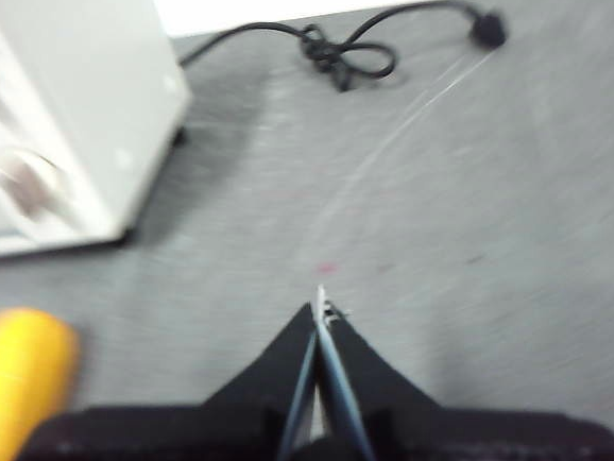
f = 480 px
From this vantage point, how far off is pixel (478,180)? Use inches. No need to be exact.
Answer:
Approximately 13 inches
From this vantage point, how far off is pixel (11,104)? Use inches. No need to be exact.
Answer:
Approximately 10 inches
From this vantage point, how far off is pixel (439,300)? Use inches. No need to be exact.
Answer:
Approximately 10 inches
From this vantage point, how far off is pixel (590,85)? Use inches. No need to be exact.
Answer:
Approximately 16 inches
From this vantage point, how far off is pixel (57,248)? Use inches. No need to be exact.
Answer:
Approximately 14 inches
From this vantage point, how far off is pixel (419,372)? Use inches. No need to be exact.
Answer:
Approximately 9 inches
